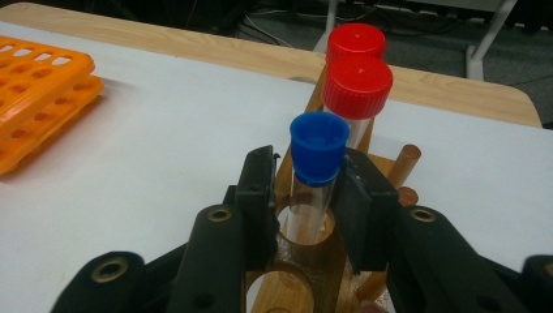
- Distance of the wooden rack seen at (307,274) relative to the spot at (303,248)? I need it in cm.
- 0.7 centimetres
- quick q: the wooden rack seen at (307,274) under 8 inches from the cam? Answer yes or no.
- yes
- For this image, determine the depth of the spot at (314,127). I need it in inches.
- 2.7 inches
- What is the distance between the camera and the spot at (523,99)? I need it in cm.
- 31.3 centimetres
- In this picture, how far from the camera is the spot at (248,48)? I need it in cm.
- 38.9 centimetres
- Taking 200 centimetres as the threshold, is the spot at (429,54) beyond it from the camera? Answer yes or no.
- no
